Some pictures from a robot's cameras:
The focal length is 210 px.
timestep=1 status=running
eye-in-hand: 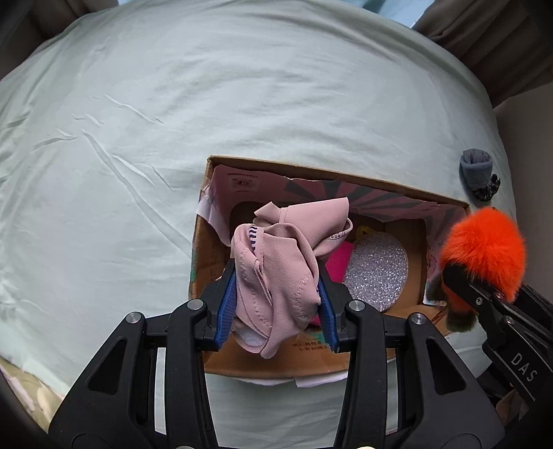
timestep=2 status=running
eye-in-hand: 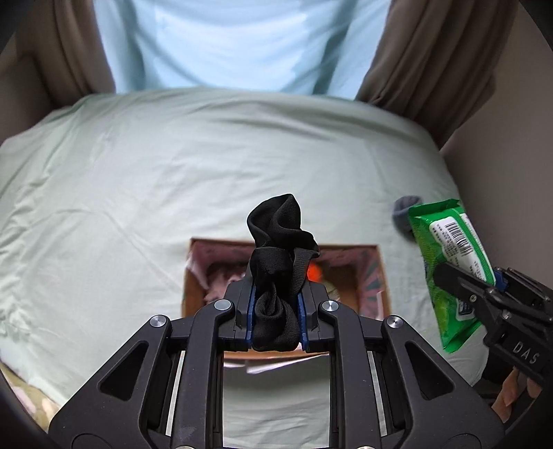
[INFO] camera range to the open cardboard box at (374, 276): 320 millimetres
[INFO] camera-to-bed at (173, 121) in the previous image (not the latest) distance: 238 millimetres
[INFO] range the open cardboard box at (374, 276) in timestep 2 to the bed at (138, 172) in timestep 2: 545 millimetres
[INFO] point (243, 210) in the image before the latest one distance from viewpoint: 227 millimetres
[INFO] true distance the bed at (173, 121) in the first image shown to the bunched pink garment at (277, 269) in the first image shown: 249 millimetres
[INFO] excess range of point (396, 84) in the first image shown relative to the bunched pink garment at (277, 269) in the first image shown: 216 millimetres
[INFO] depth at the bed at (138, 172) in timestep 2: 420 millimetres
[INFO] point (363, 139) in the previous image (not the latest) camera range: 274 millimetres
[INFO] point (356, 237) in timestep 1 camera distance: 247 millimetres
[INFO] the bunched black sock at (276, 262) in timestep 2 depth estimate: 97 millimetres
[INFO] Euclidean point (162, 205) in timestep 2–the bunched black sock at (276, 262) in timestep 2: 382 millimetres
